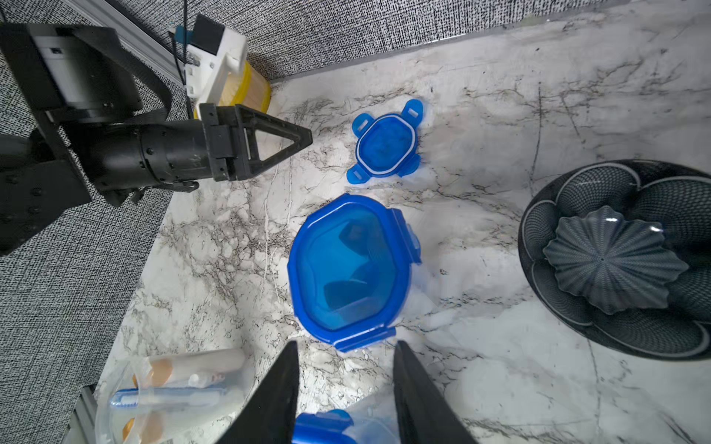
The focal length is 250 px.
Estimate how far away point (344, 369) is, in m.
0.285
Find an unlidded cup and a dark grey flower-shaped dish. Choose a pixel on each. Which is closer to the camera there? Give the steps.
Unlidded cup: pixel (173, 392), depth ≈ 26.4 cm
Dark grey flower-shaped dish: pixel (616, 258), depth ≈ 18.9 cm
Comparison: 18.9 < 26.4
Closer: dark grey flower-shaped dish
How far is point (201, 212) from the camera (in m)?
0.537
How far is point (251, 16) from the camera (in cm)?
44.9
